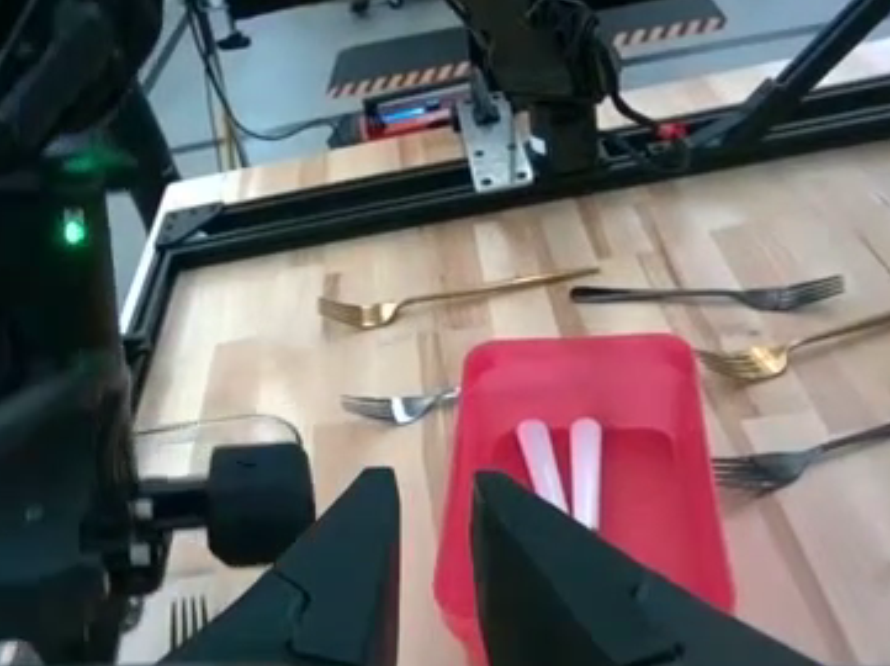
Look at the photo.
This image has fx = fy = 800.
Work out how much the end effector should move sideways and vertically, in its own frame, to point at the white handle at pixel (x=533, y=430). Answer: 9.4 cm right, then 15.1 cm down
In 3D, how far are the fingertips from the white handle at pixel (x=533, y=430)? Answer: ~39.2 cm
